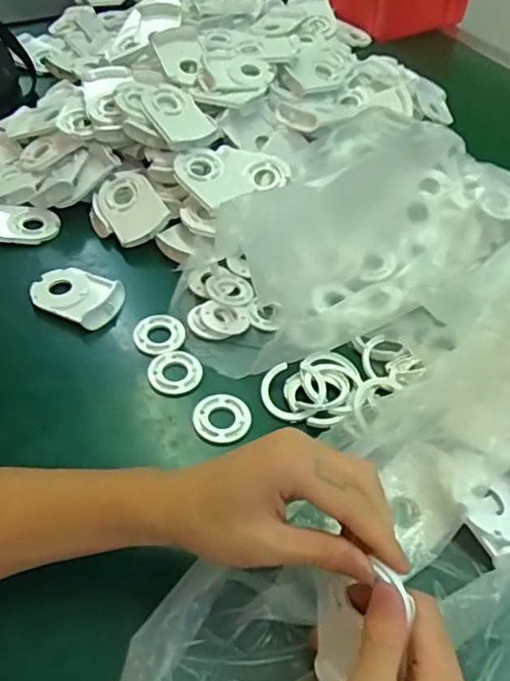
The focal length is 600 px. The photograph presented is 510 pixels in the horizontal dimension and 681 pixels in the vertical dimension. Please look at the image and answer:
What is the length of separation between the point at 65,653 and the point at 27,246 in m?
0.396

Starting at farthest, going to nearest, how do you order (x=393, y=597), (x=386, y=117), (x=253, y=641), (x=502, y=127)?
(x=502, y=127)
(x=386, y=117)
(x=253, y=641)
(x=393, y=597)

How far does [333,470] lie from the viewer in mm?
314

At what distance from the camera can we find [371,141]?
2.088ft

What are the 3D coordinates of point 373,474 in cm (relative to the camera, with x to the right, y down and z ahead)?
(6.3, 7.1, 32.4)

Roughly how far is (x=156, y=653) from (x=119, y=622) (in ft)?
0.156

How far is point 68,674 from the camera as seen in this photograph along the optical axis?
13.77 inches

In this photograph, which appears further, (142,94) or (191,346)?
(142,94)

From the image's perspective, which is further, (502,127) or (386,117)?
(502,127)

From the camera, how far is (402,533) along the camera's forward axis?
399 millimetres

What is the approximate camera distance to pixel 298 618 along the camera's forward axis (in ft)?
1.184

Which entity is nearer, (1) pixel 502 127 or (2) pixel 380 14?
(2) pixel 380 14

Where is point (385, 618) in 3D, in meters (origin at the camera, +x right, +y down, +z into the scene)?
(0.063, 0.135, 0.298)

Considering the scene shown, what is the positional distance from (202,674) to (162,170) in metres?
0.467

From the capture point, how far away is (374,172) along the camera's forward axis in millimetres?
561

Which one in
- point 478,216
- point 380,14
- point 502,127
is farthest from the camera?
point 502,127

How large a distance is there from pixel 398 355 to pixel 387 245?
146 mm

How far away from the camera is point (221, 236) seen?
20.82 inches

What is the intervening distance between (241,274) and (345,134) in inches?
8.08

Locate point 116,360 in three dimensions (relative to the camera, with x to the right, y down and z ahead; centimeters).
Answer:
(-12.0, 1.7, 51.3)

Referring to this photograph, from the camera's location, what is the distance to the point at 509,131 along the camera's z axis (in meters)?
1.210

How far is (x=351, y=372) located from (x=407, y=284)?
0.112 m

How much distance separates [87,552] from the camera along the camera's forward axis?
0.348 metres
